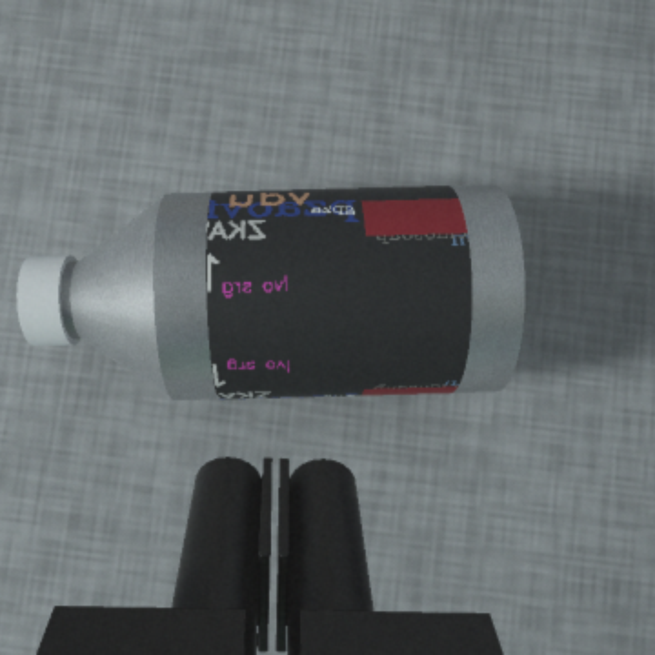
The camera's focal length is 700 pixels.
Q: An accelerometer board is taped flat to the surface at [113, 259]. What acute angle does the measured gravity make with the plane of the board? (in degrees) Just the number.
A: 49
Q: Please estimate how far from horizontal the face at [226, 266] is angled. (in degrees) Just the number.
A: 4
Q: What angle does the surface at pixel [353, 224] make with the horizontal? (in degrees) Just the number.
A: 26
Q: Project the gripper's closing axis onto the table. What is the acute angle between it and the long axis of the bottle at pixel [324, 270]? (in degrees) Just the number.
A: 3
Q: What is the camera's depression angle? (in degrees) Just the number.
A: 82
